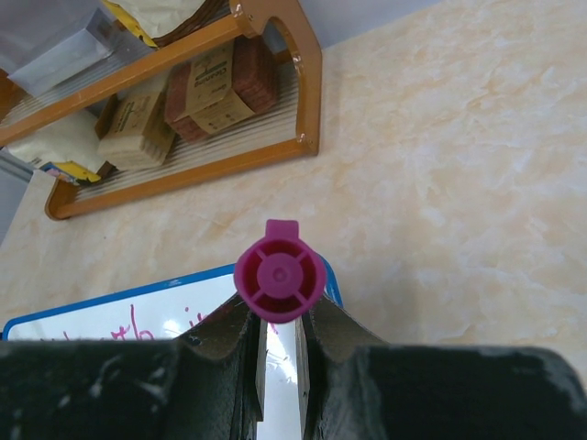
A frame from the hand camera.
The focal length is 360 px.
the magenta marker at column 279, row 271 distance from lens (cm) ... 7
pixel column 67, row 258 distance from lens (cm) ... 58
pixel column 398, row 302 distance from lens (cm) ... 30
